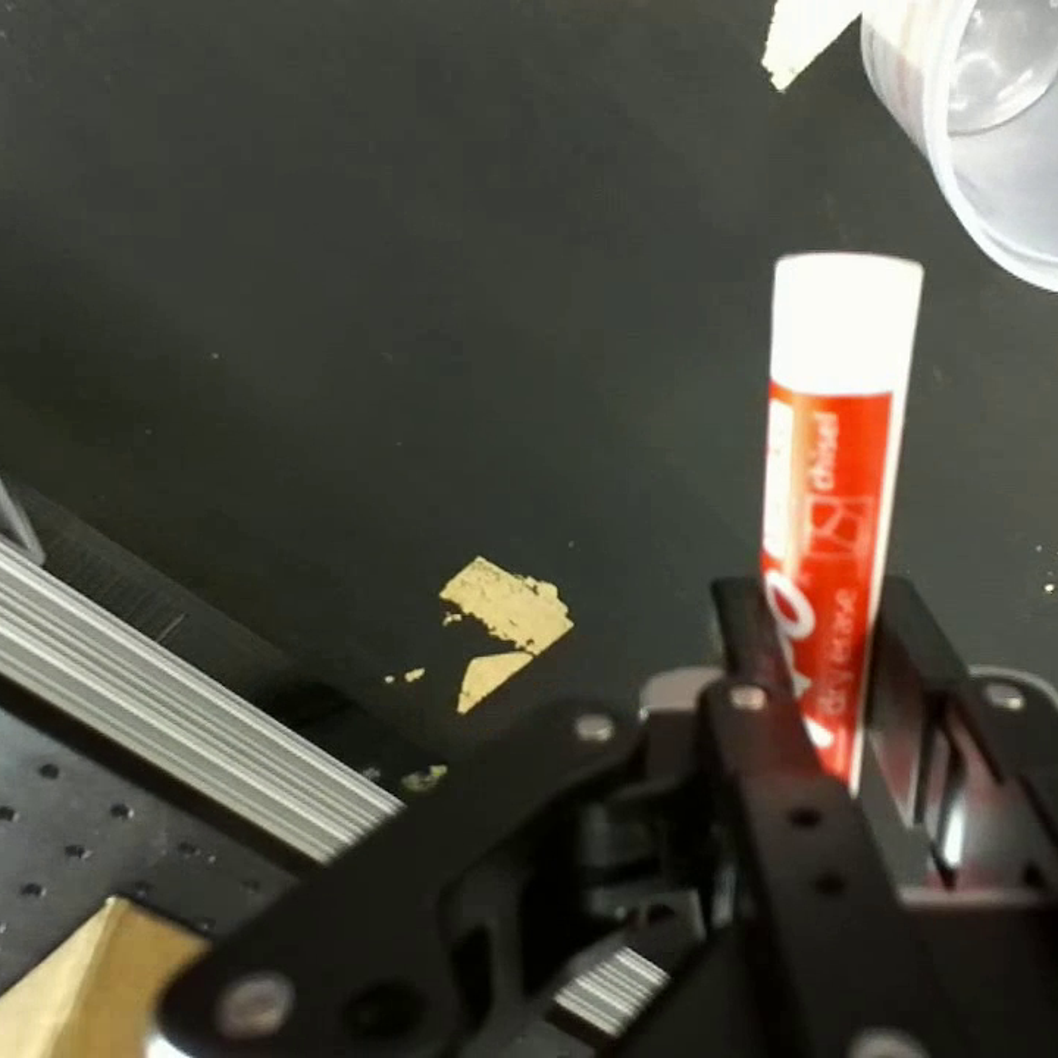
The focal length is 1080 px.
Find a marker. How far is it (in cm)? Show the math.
Position in the image: (838, 485)
Opposite edges: (763, 510), (890, 526)
Apparent size = √((890 − 763)² + (526 − 510)²) = 128 px
True size ≈ 1.7 cm
Distance from the camera = focal length × true size ÷ apparent size = 1080 × 1.7 ÷ 128 = 14.3 cm
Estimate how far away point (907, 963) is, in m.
0.077
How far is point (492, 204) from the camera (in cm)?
34.3
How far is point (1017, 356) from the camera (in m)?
0.393
